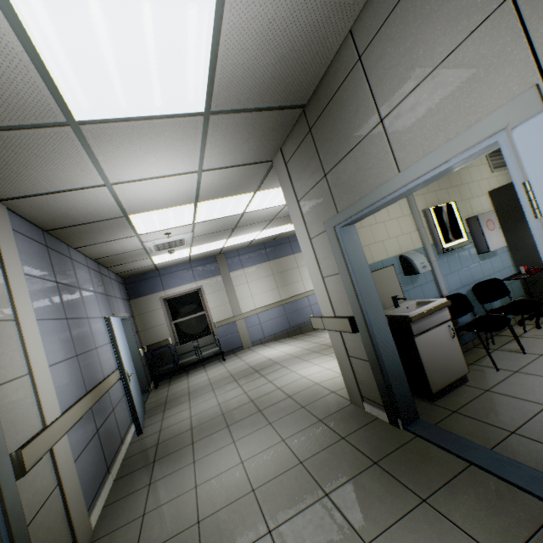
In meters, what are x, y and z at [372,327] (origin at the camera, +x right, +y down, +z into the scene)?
(1.00, 0.56, 2.67)

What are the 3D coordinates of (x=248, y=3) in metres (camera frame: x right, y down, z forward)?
(-0.13, -1.53, 1.55)

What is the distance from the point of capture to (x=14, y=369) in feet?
7.25

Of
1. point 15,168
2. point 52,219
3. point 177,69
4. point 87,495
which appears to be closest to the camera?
point 177,69

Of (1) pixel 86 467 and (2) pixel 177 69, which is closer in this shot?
(2) pixel 177 69

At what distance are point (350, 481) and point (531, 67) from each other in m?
2.84

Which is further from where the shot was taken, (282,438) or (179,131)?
(282,438)

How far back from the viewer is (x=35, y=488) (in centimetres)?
204

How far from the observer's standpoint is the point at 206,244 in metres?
7.25

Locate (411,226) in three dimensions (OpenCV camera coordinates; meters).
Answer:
(2.02, -0.65, 3.91)

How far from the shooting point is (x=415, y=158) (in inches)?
69.9

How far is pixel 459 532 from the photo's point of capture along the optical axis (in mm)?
1598

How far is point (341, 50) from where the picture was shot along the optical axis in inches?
82.2

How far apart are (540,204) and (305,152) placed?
7.04ft

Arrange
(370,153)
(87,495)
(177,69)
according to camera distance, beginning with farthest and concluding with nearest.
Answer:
(87,495)
(370,153)
(177,69)

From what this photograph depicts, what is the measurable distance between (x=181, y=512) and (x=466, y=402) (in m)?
2.93

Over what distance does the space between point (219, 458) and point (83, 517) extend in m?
1.30

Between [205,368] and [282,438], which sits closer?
[282,438]

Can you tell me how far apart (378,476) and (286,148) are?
3364 millimetres

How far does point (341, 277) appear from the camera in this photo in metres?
2.88

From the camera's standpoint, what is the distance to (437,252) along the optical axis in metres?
3.96

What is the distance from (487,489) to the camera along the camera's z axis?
5.89ft

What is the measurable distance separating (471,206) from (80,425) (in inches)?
241
